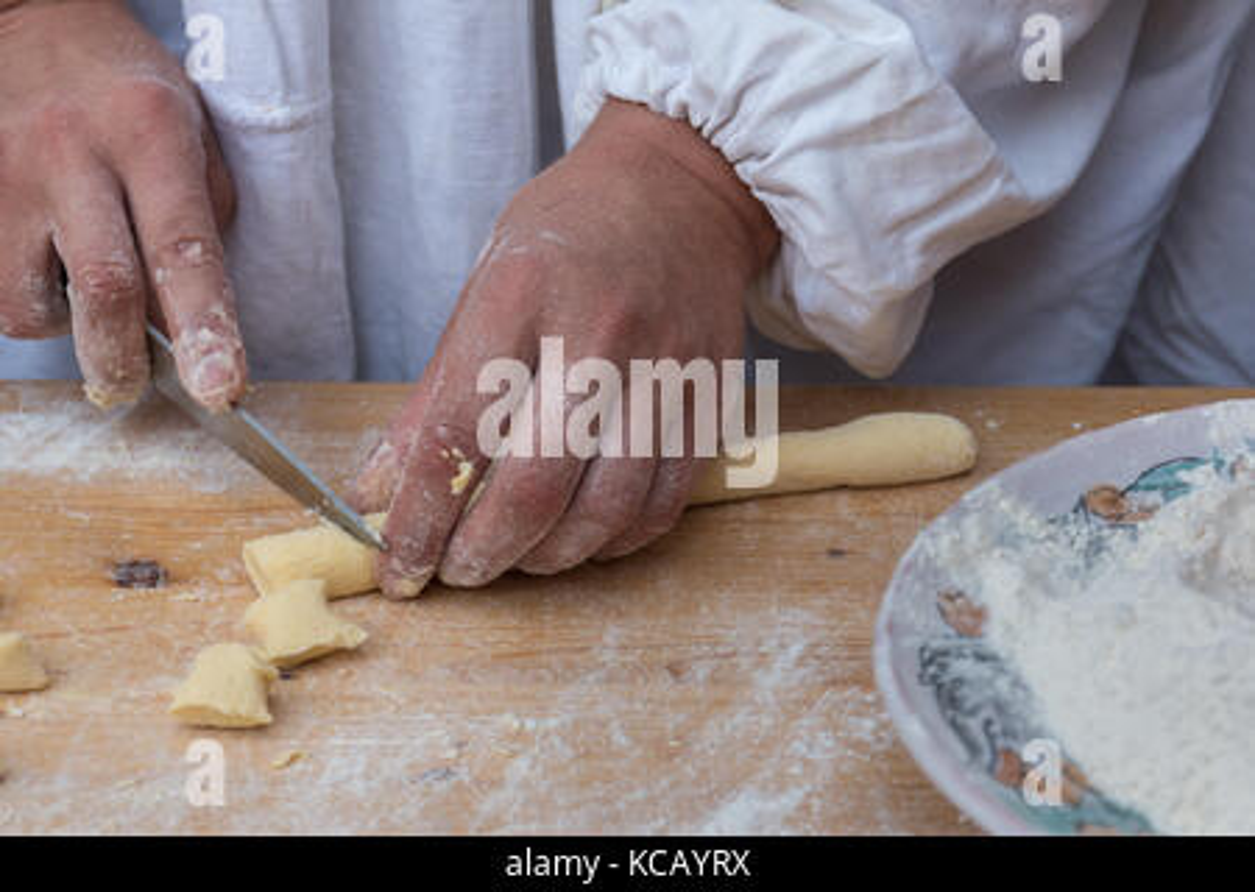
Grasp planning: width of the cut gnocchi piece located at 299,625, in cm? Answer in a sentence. The real-world width of the cut gnocchi piece located at 299,625 is close to 2.8 centimetres.
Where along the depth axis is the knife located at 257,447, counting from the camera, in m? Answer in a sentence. Measured from the camera, the knife located at 257,447 is 0.684 metres away.
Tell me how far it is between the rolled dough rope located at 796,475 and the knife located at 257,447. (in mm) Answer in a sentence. The straight-line distance between the rolled dough rope located at 796,475 and the knife located at 257,447 is 185 millimetres.
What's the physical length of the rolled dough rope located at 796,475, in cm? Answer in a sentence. The physical length of the rolled dough rope located at 796,475 comes to roughly 25.5 centimetres.
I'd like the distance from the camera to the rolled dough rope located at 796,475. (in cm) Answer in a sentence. The rolled dough rope located at 796,475 appears at a camera distance of 71.3 centimetres.
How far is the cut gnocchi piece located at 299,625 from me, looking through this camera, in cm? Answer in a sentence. The cut gnocchi piece located at 299,625 is at a depth of 64.0 centimetres.
